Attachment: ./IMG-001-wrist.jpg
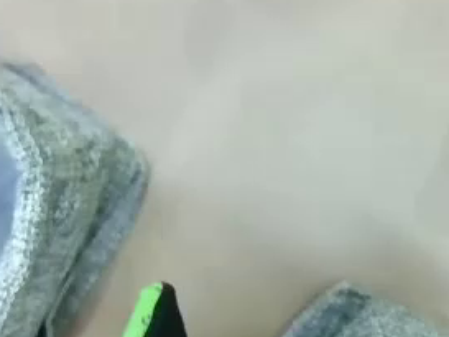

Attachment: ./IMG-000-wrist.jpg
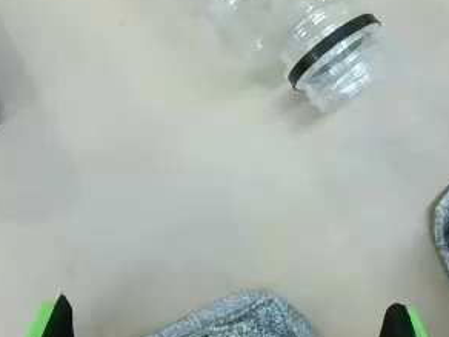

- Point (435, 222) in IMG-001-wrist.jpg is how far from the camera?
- About 247 millimeters
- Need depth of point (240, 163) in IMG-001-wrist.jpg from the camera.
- About 251 millimeters
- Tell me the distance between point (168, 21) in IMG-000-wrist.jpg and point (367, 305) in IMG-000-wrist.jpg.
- About 157 millimeters
